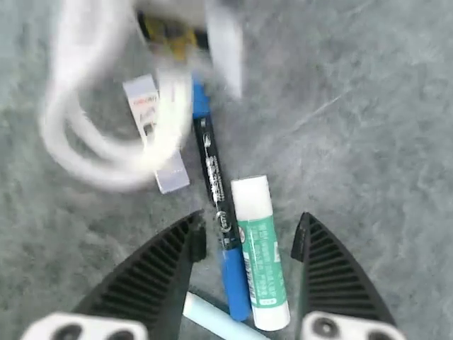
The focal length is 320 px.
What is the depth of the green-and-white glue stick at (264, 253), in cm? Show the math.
Real size: about 1.9 cm
Edges: (243, 257), (278, 251)
Apparent size = sqrt((278 - 243)^2 + (257 - 251)^2) = 36 px
Depth = focal length * real size / apparent size = 320 * 1.9 / 36 = 16.9 cm
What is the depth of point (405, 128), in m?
0.199
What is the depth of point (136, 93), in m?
0.174
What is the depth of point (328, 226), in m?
0.192
